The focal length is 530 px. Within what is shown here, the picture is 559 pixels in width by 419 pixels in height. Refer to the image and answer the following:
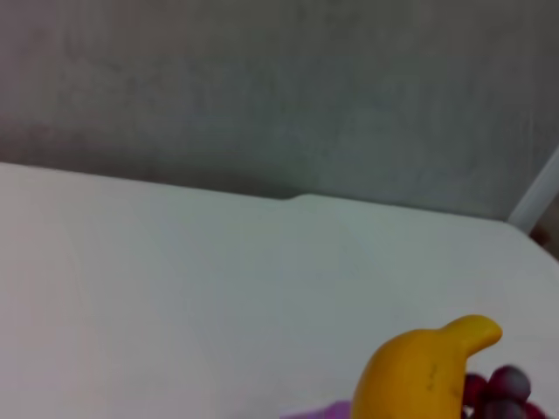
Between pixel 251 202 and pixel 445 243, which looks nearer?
pixel 251 202

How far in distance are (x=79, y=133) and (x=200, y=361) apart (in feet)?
0.896

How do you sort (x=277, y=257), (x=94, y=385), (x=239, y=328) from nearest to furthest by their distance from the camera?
(x=94, y=385), (x=239, y=328), (x=277, y=257)

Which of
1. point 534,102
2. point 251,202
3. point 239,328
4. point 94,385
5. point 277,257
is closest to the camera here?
point 94,385

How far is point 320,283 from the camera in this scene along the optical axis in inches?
19.34

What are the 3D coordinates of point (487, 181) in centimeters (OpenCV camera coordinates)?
(29.2, -4.2, 73.1)

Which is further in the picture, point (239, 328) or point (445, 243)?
point (445, 243)

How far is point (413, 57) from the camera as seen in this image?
57.8cm

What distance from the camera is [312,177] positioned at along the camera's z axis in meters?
0.631

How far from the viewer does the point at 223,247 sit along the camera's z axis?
0.482m

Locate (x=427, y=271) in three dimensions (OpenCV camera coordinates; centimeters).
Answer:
(17.0, 6.5, 59.0)

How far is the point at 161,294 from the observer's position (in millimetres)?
399

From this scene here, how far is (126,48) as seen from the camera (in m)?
0.482

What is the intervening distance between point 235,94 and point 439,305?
0.966 ft

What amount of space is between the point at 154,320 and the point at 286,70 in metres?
0.293

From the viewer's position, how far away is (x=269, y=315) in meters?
0.424

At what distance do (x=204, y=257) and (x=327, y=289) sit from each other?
11.7 cm

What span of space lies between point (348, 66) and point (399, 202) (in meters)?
0.225

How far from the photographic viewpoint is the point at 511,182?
0.749 metres

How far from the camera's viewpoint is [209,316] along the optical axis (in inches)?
15.67

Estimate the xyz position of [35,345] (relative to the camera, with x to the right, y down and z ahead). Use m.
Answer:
(-0.143, 0.080, 0.322)

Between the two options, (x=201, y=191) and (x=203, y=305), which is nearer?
(x=203, y=305)

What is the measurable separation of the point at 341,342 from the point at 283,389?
0.273 ft
